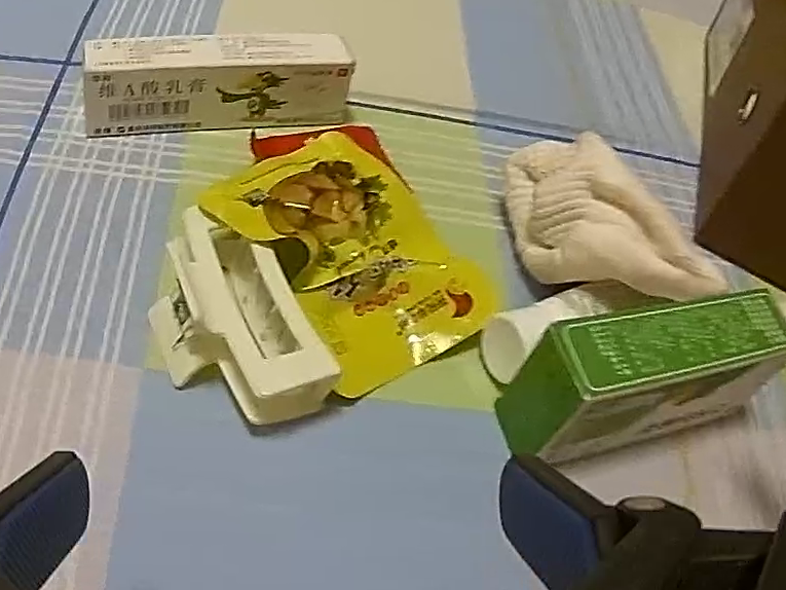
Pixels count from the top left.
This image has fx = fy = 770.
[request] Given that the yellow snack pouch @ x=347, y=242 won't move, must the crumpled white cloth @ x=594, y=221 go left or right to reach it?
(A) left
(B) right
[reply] A
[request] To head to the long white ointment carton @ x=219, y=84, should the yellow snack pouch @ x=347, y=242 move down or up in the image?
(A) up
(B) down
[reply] A
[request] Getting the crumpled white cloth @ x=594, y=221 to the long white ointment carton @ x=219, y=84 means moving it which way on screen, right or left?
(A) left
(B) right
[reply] A
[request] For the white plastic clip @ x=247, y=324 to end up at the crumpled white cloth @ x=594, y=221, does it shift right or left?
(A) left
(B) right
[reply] B
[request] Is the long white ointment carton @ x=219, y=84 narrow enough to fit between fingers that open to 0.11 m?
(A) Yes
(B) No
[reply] A
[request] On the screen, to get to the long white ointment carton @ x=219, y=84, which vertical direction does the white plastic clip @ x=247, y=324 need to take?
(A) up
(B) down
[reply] A
